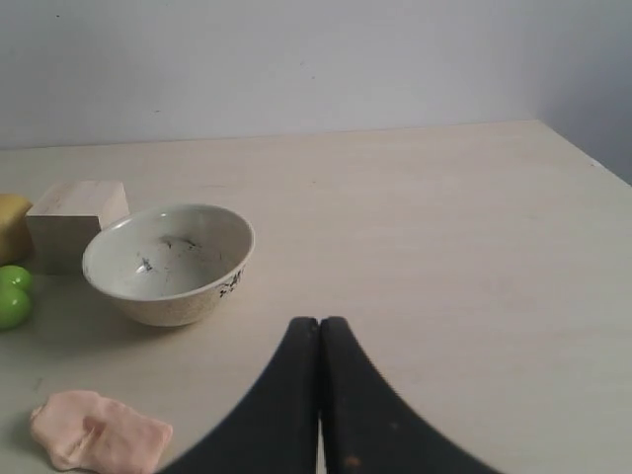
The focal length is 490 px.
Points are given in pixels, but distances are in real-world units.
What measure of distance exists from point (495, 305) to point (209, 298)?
22.3cm

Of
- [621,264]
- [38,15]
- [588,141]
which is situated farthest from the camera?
[588,141]

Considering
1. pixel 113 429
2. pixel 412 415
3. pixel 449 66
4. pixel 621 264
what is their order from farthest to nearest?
pixel 449 66 > pixel 621 264 > pixel 113 429 > pixel 412 415

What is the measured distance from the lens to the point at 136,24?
22.87 inches

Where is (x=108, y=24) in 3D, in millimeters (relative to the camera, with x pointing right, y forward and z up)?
(-243, 578, 229)

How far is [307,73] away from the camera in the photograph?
0.639m

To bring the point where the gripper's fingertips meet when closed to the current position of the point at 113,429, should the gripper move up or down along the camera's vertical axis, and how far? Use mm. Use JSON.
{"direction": "down", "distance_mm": 90}

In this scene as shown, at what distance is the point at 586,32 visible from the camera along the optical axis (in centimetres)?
65.2

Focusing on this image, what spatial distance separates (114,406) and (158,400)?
2.7cm

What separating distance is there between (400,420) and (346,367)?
0.018m

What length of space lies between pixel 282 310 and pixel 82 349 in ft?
0.485

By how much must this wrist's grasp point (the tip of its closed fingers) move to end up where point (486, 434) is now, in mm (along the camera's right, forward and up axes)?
(102, 175, -96)

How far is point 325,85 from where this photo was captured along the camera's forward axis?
651mm

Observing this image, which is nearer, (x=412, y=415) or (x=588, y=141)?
(x=412, y=415)

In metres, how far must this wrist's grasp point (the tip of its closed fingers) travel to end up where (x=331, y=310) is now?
0.269

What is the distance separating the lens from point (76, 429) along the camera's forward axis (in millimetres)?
288

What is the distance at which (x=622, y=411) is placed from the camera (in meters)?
0.308

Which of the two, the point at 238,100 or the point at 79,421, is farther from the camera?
the point at 238,100

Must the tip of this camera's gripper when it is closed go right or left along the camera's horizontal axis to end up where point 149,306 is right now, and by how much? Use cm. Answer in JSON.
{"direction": "left", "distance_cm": 11.1}

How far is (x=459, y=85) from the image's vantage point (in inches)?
26.54

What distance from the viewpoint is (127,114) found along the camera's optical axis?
0.643m

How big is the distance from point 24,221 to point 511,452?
1.386 ft

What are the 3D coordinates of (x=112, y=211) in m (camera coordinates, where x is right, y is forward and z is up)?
(-0.177, 0.427, 0.006)

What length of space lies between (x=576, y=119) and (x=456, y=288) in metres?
0.465

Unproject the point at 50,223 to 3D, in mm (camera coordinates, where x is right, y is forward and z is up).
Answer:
(-216, 403, -4)

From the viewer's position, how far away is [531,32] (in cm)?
64.4

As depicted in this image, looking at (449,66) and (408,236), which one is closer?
(408,236)
